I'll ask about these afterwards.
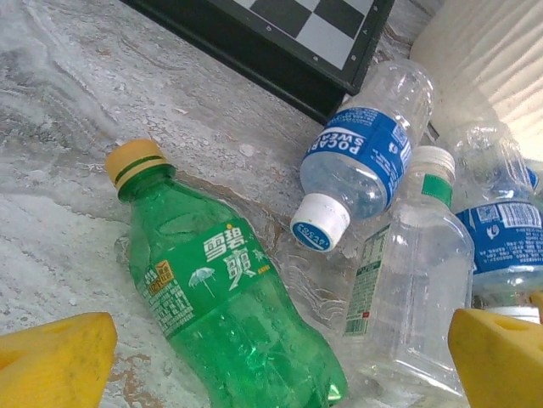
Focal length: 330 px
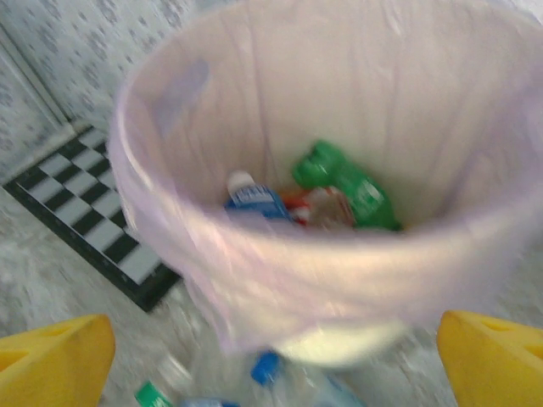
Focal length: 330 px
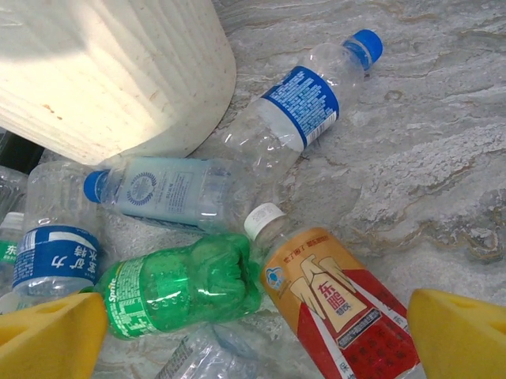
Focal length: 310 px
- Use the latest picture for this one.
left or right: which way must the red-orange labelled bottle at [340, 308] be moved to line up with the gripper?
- left
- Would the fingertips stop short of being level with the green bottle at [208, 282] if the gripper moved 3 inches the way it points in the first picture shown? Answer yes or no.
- no
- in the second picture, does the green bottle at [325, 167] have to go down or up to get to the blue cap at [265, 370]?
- down
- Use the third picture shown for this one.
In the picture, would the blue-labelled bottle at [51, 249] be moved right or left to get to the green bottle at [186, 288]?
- right
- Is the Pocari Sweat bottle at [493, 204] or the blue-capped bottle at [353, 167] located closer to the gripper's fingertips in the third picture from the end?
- the blue-capped bottle
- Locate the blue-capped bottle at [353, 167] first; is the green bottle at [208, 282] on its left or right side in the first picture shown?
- left
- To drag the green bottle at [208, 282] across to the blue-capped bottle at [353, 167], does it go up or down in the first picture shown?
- up
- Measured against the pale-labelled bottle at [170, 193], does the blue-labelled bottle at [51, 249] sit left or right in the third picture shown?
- left
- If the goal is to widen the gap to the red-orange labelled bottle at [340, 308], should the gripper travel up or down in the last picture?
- up
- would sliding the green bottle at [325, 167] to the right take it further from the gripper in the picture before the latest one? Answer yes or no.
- yes
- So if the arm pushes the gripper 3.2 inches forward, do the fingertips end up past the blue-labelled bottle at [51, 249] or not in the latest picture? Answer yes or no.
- no
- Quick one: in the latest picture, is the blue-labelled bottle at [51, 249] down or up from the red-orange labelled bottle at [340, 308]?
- up
